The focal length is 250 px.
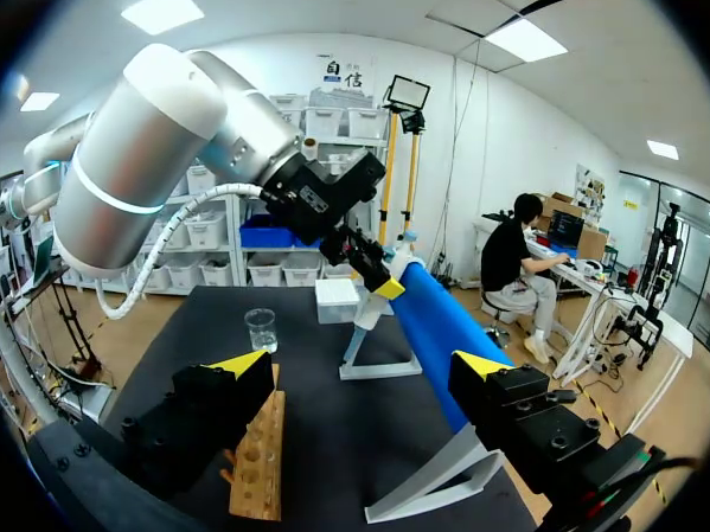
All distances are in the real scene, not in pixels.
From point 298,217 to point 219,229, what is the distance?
1831 mm

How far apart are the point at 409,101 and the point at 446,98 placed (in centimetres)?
104.7

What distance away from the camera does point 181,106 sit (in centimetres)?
10.0

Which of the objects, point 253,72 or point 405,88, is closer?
point 405,88

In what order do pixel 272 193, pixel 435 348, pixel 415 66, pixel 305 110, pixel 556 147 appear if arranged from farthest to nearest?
pixel 556 147 > pixel 415 66 > pixel 305 110 > pixel 272 193 > pixel 435 348

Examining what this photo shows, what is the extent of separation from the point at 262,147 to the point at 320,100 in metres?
2.261

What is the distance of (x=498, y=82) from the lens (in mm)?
1994

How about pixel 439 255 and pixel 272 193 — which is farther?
pixel 439 255

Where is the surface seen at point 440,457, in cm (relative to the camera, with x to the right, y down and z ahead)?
(6.2, 14.3, 13.8)

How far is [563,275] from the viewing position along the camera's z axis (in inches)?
48.18

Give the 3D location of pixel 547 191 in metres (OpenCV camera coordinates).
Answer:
(2.629, -1.035, 2.579)

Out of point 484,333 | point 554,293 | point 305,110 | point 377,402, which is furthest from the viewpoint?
point 305,110

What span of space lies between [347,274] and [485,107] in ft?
7.930

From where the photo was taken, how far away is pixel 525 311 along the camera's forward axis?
144.9 centimetres

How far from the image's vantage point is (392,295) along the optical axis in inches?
10.90

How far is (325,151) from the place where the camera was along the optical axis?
1.935 m

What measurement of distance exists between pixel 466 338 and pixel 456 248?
9.112ft

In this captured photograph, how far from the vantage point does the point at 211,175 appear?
64.29 inches

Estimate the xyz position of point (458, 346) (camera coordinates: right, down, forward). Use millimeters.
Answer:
(80, 63, 176)

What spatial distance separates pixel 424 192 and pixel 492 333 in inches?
59.55

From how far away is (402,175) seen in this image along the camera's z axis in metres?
2.291

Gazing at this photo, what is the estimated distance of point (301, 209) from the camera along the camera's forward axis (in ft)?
0.763

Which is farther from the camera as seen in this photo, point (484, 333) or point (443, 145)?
point (443, 145)
